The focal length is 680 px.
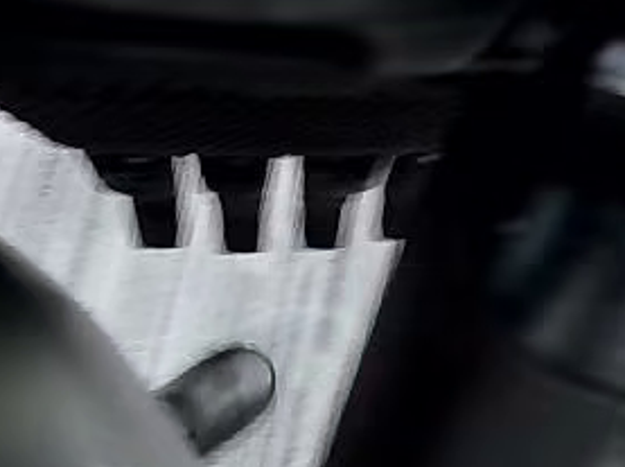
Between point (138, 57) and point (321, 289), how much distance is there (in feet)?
1.854

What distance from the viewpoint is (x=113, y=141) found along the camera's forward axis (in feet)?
0.278

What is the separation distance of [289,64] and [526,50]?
1.9 cm

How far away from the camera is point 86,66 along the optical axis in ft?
0.206

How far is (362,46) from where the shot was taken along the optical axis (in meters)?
0.058

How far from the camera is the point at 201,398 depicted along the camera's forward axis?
53.8 cm

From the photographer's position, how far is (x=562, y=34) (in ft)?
0.185

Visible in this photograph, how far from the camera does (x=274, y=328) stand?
60.4 centimetres

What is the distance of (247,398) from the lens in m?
0.560

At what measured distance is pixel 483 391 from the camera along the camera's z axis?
5.2 cm

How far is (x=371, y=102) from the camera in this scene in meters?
0.068

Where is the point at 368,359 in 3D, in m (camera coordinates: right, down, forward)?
(0.005, 0.012, 0.062)

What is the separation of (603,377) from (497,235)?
1.3cm

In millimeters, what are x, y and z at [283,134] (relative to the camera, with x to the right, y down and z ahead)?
(-3, -11, 78)

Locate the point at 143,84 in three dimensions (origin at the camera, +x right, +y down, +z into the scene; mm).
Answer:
(-16, -14, 67)

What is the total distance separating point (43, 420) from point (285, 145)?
5.4cm

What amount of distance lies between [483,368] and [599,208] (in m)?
0.014
